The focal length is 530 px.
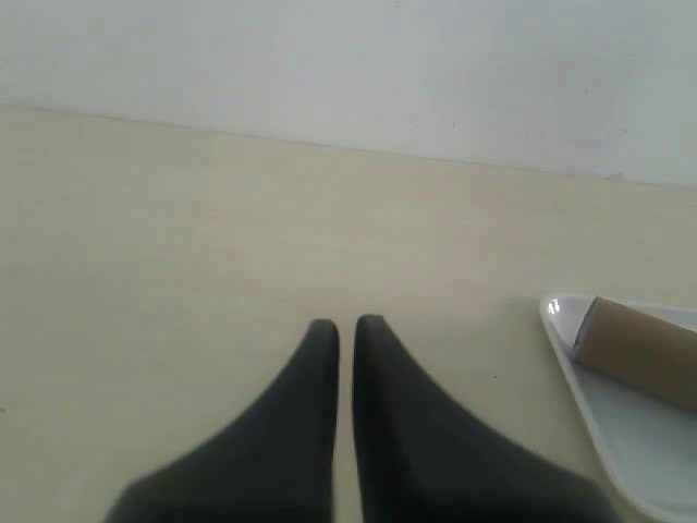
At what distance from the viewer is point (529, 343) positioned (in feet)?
1.351

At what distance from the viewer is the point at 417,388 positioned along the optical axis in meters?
0.085

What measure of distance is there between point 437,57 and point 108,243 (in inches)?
15.85

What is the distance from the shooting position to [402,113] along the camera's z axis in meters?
0.655

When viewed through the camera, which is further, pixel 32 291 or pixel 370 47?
pixel 370 47

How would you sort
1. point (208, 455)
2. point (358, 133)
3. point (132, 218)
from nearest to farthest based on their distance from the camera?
point (208, 455) → point (132, 218) → point (358, 133)

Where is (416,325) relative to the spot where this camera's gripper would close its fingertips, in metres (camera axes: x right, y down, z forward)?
(0.052, 0.036, 0.295)

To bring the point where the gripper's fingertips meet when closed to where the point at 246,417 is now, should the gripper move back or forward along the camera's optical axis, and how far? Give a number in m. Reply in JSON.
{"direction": "back", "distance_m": 0.046}

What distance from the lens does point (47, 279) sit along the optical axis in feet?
1.349

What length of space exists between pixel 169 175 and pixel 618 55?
510 mm

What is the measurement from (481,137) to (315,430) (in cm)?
63.9

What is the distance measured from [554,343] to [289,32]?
1.408ft

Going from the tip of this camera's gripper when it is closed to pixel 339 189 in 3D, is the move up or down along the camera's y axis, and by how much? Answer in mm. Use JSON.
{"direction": "up", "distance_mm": 86}

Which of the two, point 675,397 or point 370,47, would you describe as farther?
point 370,47

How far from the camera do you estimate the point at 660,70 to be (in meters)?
0.610

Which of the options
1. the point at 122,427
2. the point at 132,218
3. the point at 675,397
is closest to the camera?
the point at 122,427

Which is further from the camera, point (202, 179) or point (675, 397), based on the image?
point (202, 179)

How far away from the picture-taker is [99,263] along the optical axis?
435 mm

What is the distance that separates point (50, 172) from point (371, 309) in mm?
365

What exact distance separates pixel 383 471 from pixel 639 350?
1.171 ft

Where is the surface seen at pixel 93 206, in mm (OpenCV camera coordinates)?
(-236, -29, 504)

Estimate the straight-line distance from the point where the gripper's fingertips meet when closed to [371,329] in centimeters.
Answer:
1.6

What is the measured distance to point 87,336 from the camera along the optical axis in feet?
1.202

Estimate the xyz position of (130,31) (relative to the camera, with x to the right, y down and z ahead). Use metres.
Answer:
(-0.246, -0.234, 0.615)

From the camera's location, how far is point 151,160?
597mm

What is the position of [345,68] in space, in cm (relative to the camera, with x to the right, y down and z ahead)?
(-0.1, -19.7, 62.5)

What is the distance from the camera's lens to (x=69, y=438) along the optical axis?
30.2cm
